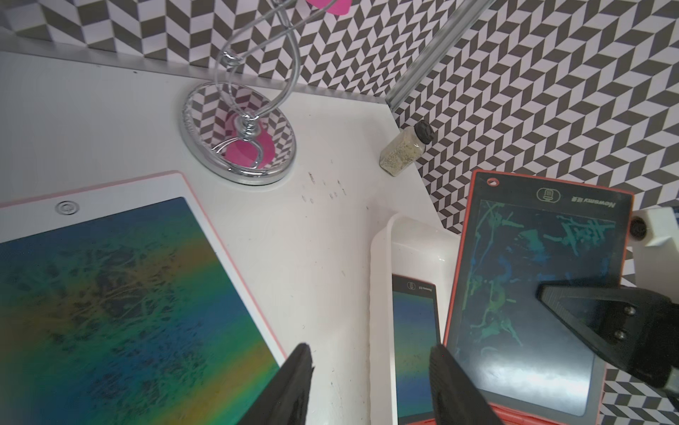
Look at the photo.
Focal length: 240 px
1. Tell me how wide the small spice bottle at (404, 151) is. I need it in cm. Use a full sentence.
Side to side, the width of the small spice bottle at (404, 151) is about 6.1 cm.
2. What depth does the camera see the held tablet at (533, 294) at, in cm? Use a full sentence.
The camera is separated from the held tablet at (533, 294) by 21.6 cm.
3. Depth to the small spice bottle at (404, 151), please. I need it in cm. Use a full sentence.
The distance from the camera to the small spice bottle at (404, 151) comes out to 48.2 cm.
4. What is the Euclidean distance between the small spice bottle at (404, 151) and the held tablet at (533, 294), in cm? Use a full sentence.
The 3D distance between the small spice bottle at (404, 151) and the held tablet at (533, 294) comes to 33.7 cm.
